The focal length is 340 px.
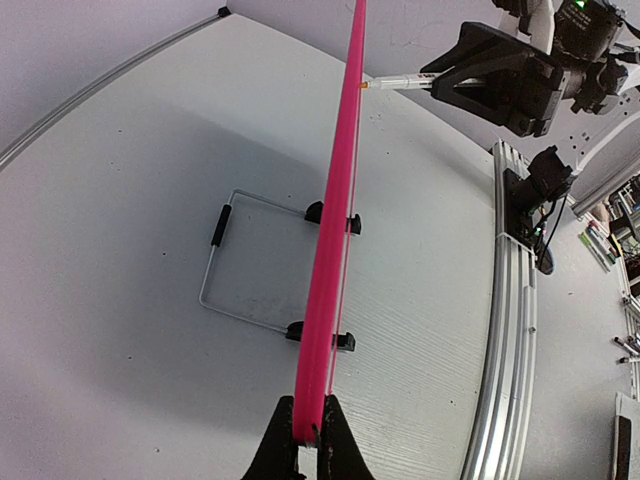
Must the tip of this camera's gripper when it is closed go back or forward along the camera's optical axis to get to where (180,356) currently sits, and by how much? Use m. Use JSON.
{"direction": "forward", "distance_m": 0.211}

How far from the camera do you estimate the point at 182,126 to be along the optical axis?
45.7 centimetres

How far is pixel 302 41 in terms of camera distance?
73.2cm

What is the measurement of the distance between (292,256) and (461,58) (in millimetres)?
281

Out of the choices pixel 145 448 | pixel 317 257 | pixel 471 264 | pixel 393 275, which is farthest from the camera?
pixel 471 264

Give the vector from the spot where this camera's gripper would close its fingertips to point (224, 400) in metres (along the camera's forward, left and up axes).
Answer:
(0.202, 0.085, -0.110)

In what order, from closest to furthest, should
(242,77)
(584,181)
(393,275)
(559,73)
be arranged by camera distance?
(559,73) → (393,275) → (242,77) → (584,181)

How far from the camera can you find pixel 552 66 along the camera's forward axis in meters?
0.188

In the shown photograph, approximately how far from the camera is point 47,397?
233 mm

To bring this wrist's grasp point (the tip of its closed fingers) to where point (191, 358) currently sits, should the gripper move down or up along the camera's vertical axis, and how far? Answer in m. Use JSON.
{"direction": "down", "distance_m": 0.071}

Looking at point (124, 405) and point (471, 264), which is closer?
point (124, 405)

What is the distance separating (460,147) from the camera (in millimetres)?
675

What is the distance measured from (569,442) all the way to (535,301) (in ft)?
0.850

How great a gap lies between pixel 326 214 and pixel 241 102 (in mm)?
497

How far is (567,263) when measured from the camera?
0.598m

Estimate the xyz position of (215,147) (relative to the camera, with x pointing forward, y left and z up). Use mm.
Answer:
(455, 135, 121)

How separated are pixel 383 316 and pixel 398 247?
0.359ft

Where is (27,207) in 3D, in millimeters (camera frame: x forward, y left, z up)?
(317, 350, 32)

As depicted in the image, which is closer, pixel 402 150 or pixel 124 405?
pixel 124 405

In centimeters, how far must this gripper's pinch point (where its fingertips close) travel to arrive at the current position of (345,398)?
27.2

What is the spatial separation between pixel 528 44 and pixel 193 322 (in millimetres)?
399

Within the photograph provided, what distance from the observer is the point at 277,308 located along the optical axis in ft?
1.197

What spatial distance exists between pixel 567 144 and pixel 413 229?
343mm

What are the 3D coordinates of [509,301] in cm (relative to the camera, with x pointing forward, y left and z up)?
(47.6, -31.7, -10.8)

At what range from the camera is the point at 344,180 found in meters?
0.093

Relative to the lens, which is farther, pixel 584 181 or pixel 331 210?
pixel 584 181

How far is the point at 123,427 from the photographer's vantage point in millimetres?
249
